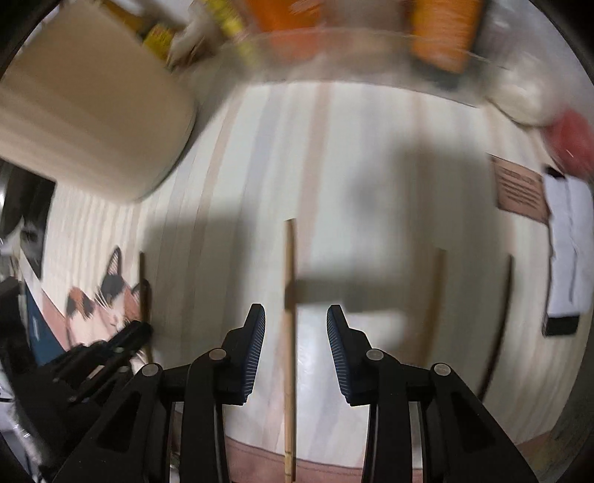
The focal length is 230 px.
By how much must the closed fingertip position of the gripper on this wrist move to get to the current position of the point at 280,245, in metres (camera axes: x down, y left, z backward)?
(-0.042, 0.012, -0.031)

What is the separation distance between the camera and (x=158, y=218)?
7.52 inches

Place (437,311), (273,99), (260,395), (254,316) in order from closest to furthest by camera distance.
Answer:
(254,316) < (437,311) < (260,395) < (273,99)

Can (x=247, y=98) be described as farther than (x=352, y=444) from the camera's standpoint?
Yes

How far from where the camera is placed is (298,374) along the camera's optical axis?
14.9 centimetres

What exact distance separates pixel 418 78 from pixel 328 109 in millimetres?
88

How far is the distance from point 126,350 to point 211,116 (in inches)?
9.00

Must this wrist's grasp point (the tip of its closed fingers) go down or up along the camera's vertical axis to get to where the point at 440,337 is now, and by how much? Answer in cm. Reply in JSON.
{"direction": "down", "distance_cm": 2.1}

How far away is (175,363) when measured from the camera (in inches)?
6.83

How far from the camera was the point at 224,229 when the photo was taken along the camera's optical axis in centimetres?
17.2

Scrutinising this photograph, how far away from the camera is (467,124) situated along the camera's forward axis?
0.134m

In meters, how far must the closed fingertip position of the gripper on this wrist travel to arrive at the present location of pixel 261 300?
0.040

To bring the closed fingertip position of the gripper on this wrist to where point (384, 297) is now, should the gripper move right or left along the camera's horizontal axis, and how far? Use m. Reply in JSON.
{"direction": "right", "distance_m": 0.057}

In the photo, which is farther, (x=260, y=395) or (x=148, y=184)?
(x=148, y=184)

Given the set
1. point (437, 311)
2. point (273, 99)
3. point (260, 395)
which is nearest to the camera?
point (437, 311)

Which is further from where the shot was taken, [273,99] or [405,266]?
[273,99]

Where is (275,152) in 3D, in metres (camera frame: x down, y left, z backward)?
(-0.079, 0.016, -0.169)

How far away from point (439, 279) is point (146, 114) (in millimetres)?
253

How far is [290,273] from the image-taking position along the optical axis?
0.515ft

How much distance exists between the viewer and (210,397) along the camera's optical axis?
55mm

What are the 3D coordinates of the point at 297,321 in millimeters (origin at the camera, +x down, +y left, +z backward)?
(46, -1, -153)

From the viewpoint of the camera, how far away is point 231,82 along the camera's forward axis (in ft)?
0.625

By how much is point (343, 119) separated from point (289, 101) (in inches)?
2.08

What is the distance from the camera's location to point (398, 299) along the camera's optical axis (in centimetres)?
13.9

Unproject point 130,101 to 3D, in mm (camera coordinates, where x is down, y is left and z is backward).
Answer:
(-115, 125, -111)

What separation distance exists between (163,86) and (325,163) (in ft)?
0.528

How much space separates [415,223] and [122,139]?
8.99 inches
